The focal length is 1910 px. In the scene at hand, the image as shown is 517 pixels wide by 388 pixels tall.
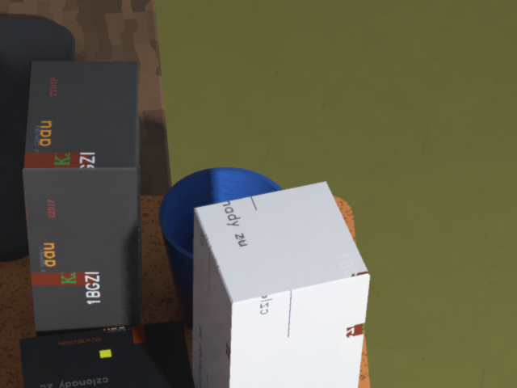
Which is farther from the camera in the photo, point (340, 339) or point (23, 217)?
point (23, 217)

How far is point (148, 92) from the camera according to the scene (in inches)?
50.65

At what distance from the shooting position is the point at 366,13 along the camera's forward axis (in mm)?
2439

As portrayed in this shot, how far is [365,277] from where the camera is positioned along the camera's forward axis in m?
0.925

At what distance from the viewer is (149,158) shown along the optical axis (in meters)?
1.243

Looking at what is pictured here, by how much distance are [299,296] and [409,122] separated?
1397 mm

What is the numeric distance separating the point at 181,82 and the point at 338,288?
1.431 meters

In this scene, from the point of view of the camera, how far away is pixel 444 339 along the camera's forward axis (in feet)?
6.776

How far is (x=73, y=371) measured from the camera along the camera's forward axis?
3.426 feet

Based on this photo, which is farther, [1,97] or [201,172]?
[1,97]

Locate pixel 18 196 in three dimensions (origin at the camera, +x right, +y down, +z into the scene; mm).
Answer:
(-151, 2, 1201)

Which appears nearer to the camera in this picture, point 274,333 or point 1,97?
point 274,333

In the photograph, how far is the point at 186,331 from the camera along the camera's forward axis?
1142 mm

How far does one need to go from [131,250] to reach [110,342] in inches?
2.47

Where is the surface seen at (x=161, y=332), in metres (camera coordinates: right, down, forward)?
(-0.054, 0.077, 1.065)

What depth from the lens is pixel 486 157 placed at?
226.3cm

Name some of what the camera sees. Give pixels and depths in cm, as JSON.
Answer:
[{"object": "box", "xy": [83, 195], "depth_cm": 99.4}]

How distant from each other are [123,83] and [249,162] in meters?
1.220
